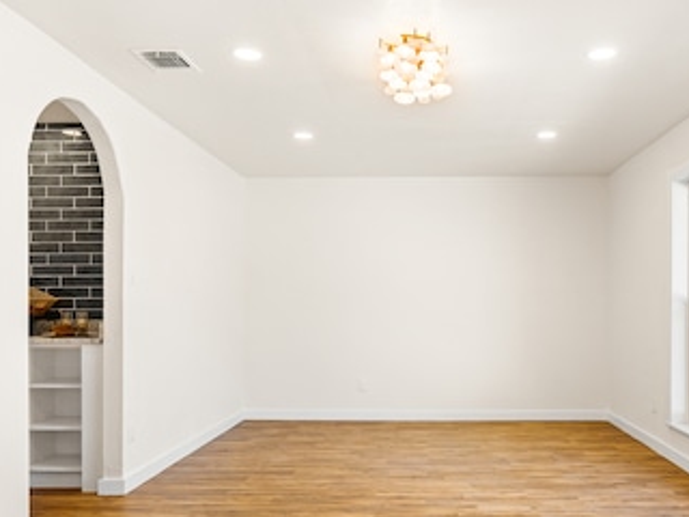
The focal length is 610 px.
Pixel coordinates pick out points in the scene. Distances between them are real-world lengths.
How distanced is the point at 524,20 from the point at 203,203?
352 cm

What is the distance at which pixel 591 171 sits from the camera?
6.24 meters

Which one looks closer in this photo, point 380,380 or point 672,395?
point 672,395

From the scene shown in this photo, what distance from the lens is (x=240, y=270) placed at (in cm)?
673

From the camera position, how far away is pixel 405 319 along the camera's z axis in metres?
6.64

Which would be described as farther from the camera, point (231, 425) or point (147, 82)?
point (231, 425)

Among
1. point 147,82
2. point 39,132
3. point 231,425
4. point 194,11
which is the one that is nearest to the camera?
point 194,11

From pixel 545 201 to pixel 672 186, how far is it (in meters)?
1.92

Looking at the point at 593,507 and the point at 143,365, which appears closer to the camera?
the point at 593,507

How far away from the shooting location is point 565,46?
323 centimetres

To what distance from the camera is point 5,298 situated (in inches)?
123

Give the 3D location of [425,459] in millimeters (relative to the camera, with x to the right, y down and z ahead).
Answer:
(665, 1628, 4798)

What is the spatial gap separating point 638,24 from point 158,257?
11.5 feet

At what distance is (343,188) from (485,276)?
5.98 feet

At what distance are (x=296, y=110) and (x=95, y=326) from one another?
82.5 inches

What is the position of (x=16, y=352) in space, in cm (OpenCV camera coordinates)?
(-155, 47, 317)

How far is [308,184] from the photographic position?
687cm

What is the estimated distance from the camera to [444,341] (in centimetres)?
656

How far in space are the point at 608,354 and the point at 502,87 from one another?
3641 mm

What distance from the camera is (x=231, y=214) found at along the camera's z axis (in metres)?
6.45

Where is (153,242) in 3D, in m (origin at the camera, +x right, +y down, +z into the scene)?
(-1.34, -0.10, 4.68)

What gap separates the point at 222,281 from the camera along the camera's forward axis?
618cm

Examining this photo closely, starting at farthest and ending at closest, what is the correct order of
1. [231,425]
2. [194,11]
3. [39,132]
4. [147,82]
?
1. [231,425]
2. [39,132]
3. [147,82]
4. [194,11]
